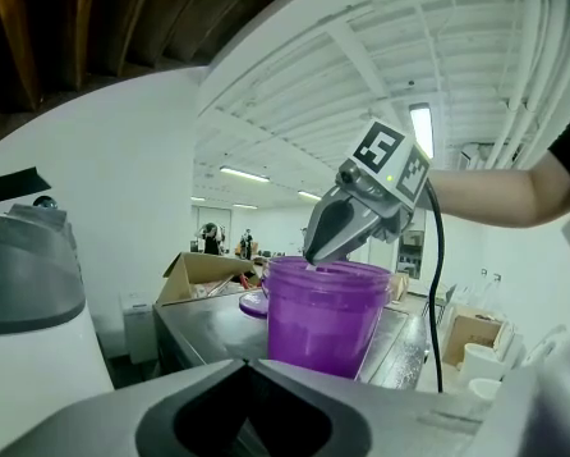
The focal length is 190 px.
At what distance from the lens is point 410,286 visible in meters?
4.503

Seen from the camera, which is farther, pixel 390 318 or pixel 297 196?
pixel 297 196

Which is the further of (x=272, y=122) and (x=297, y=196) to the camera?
(x=297, y=196)

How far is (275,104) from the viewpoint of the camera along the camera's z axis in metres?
2.148

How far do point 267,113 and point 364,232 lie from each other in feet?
8.331

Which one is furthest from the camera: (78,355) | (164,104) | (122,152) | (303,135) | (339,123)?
(303,135)

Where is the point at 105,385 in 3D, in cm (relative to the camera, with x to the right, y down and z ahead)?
(-20.7, 18.2, 11.7)

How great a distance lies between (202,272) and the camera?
0.967 m

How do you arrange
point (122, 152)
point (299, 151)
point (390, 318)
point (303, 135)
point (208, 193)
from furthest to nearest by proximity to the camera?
point (208, 193) > point (299, 151) > point (303, 135) > point (122, 152) > point (390, 318)

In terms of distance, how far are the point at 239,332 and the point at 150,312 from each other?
2.301ft

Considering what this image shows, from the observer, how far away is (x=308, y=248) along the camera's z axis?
0.873 ft

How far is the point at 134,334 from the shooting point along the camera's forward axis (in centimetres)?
65.1

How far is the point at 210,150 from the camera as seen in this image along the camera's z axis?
3.201 m

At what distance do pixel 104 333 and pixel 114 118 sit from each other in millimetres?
1419

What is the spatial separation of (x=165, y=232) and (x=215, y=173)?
10.764 feet

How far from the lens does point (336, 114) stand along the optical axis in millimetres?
2302

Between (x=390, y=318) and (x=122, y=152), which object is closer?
(x=390, y=318)

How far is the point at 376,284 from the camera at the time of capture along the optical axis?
0.189 m

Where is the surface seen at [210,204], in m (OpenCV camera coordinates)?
(-1.735, -0.617, 4.367)

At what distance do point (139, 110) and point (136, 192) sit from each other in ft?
1.882

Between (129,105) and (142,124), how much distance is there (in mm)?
160

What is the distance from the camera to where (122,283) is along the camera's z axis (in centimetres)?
92.0

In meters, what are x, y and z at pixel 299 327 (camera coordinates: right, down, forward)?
(0.019, 0.105, 0.194)
